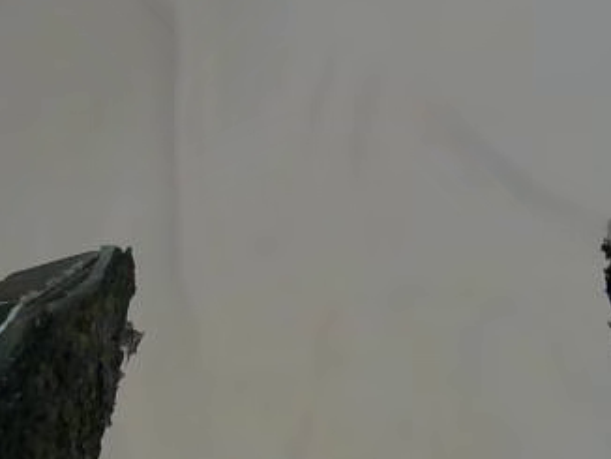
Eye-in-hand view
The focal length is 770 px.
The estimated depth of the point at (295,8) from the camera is 50.0 cm.
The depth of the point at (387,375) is 28.2 cm.
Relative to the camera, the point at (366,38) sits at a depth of 45.9 cm.
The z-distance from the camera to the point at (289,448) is 26.6 cm.
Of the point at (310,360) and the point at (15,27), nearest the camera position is the point at (310,360).
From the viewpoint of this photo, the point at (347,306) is 30.8 cm away.
